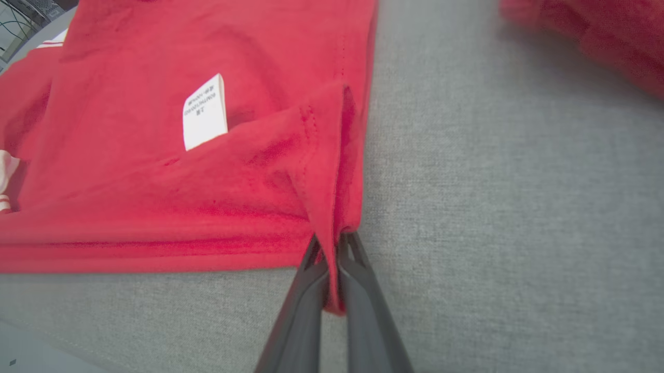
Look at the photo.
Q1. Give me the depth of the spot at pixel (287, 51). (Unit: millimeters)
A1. approximately 151 mm

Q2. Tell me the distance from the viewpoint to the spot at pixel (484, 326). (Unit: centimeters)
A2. approximately 8.9 cm

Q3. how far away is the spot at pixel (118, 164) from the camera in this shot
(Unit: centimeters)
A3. approximately 17.5 cm

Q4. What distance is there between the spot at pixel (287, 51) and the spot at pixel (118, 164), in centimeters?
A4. approximately 14.0 cm

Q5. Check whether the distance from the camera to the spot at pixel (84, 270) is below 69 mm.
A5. no

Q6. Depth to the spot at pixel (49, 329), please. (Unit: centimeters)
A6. approximately 16.4 cm

